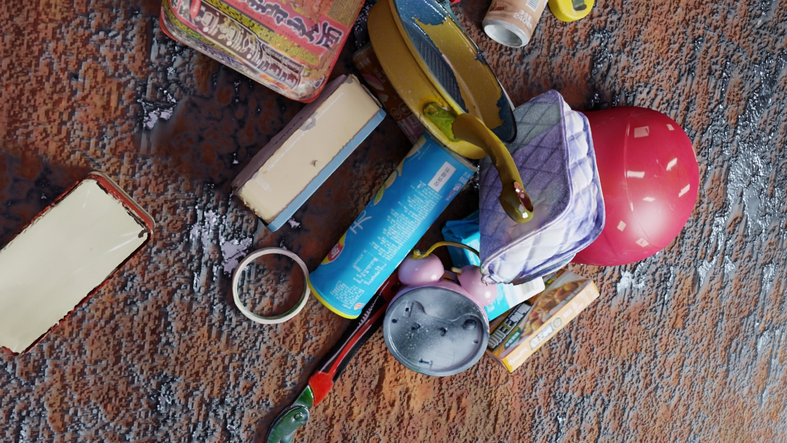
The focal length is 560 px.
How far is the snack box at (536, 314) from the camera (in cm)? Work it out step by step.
Edge pixels: (491, 357), (584, 276)
Actual size across the view ≈ 15.5 cm
Size in the image = sqrt((584 - 491)^2 + (357 - 276)^2) = 123 px
Distance = focal length * actual size / size in the image = 560 * 15.5 / 123 = 70.6 cm
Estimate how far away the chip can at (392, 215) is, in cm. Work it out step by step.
Edge pixels: (451, 151), (324, 305)
Actual size across the view ≈ 21.3 cm
Size in the image = sqrt((451 - 324)^2 + (305 - 151)^2) = 200 px
Distance = focal length * actual size / size in the image = 560 * 21.3 / 200 = 59.6 cm
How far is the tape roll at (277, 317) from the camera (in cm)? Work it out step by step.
Edge pixels: (231, 285), (309, 285)
Actual size across the view ≈ 8.6 cm
Size in the image = 309 - 231 = 78 px
Distance = focal length * actual size / size in the image = 560 * 8.6 / 78 = 61.7 cm
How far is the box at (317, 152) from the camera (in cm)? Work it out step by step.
Edge pixels: (249, 209), (368, 90)
Actual size across the view ≈ 17.3 cm
Size in the image = sqrt((368 - 249)^2 + (209 - 90)^2) = 168 px
Distance = focal length * actual size / size in the image = 560 * 17.3 / 168 = 57.7 cm
